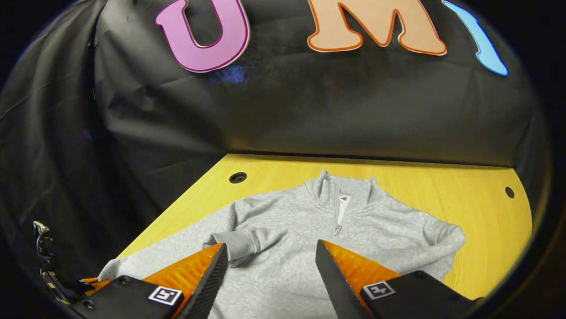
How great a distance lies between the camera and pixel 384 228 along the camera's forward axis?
294 millimetres

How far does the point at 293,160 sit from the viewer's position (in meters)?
0.58

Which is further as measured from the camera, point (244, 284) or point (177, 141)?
point (177, 141)

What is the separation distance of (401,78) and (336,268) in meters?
0.44

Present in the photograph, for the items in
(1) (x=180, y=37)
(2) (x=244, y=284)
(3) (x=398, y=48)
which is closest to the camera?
(2) (x=244, y=284)

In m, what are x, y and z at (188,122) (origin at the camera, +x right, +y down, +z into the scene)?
(-0.314, -0.143, 0.563)

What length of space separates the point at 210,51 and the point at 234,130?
28.1cm

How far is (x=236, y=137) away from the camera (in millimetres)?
575

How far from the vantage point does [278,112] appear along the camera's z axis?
48.1 cm

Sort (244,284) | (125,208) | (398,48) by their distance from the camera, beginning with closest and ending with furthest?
(244,284) < (398,48) < (125,208)

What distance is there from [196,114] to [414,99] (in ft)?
2.03

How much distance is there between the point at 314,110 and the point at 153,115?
1.785 feet

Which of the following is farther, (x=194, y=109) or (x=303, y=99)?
(x=194, y=109)

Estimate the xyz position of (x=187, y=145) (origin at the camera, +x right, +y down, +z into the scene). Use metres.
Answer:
(-0.338, -0.061, 0.609)

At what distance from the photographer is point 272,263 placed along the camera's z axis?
27.0cm

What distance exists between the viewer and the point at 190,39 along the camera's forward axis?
0.36m

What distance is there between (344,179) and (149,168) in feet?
2.35

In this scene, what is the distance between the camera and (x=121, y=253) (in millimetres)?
282

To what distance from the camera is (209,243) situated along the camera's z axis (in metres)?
0.27

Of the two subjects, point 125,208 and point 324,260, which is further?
point 125,208

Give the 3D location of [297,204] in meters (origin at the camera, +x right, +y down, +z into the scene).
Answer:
(0.034, 0.112, 0.405)

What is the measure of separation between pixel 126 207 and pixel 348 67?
1012 millimetres

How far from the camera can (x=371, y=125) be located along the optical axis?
42.8 cm
